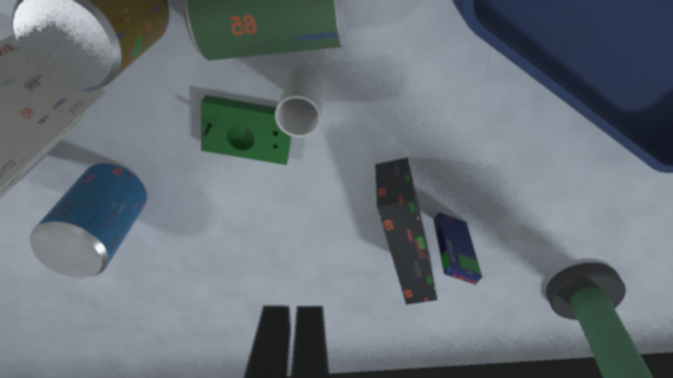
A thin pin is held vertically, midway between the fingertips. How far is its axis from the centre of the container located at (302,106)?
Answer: 8.3cm.
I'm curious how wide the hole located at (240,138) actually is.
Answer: 2.9cm.
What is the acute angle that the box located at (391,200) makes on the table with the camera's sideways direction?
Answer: 74 deg.
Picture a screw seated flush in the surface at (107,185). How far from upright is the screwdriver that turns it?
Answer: 90 deg.
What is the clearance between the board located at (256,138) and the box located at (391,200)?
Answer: 9.3cm.
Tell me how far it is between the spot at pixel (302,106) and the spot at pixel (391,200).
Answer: 12.5cm.
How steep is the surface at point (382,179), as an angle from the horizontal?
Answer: 90 deg.
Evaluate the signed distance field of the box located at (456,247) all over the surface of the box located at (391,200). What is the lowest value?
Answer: 1.2cm.
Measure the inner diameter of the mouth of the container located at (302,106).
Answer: 3.6cm.
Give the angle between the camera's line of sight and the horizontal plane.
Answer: 54 deg.
